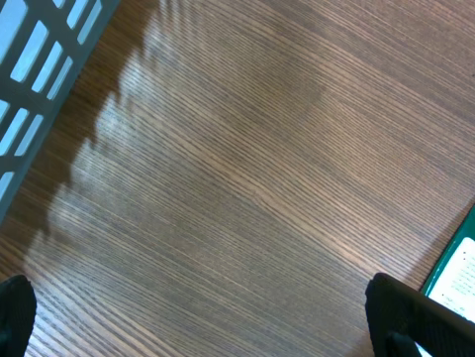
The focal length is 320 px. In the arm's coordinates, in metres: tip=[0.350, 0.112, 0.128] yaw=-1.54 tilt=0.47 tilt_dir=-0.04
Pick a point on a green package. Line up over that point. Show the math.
Green package: pixel (471, 284)
Where the gripper would land: (195, 227)
Gap right in the picture ≈ 0.216 m
Gap up in the picture ≈ -0.045 m
Picture right, in the arm's axes = (cos(yaw), sin(yaw)) = (cos(-1.54), sin(-1.54)) = (0.031, -1.000)
Picture up, in the arm's axes = (-sin(yaw), cos(yaw)) = (1.000, 0.031)
Move = gap right × picture right + gap up × picture up = 0.216 × (0.031, -1.000) + (-0.045) × (1.000, 0.031) = (-0.038, -0.217) m
Goal = tip + move = (0.350, 0.112) + (-0.038, -0.217) = (0.312, -0.105) m
Length of the move = √((-0.038)² + (-0.217)²) = 0.220 m
Already lined up (within 0.02 m)? 0.220 ≥ 0.02, so no
